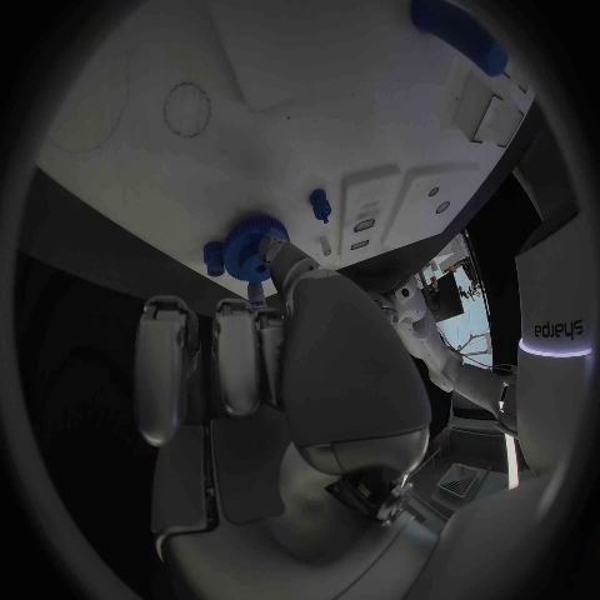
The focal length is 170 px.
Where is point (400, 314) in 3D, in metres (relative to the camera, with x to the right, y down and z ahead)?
(0.236, 0.028, 0.335)

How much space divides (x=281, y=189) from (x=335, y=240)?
98 mm

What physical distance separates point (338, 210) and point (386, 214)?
6.4cm

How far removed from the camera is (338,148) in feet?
0.30

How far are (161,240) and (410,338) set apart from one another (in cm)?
48.6

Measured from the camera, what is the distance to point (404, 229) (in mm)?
195

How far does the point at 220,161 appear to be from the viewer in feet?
0.26

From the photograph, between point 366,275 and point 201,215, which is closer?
point 201,215

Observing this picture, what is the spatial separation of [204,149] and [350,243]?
168mm

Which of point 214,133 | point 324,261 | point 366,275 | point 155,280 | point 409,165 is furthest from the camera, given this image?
point 366,275

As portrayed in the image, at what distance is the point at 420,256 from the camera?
34.5 cm

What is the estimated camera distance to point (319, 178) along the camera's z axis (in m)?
0.11

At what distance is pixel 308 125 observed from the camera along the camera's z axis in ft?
0.25

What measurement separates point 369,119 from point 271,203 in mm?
84

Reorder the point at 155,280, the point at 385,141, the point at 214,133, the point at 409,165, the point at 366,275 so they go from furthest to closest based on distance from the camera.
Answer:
the point at 366,275
the point at 155,280
the point at 409,165
the point at 385,141
the point at 214,133

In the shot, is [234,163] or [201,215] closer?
[234,163]

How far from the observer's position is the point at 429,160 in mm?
103

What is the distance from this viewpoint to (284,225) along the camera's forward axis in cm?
14.8

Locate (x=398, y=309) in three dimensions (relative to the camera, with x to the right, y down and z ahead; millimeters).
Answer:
(229, 19, 335)

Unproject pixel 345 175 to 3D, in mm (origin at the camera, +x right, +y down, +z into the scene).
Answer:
(38, -77, 113)

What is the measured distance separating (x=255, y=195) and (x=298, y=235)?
66 millimetres

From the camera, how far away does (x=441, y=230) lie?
0.23 m

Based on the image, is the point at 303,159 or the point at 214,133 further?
the point at 303,159
